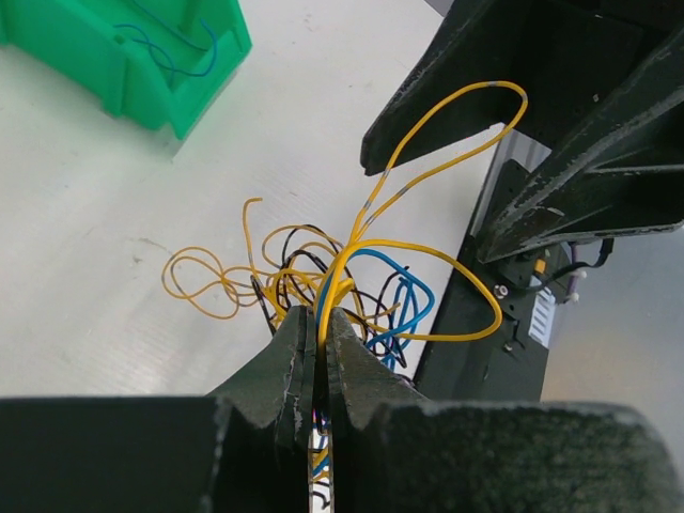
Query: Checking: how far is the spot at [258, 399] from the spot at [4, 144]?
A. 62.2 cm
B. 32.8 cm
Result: B
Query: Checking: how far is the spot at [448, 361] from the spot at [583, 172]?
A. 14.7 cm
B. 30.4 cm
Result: B
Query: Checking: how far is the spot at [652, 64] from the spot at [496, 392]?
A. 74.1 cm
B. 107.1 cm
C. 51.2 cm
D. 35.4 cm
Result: D
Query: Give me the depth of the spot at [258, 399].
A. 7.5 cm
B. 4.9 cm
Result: A
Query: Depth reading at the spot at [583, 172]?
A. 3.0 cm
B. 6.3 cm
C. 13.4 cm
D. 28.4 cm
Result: C
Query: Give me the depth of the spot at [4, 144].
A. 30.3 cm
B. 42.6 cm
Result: A
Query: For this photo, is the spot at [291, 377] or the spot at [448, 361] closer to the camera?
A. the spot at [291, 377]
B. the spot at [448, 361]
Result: A
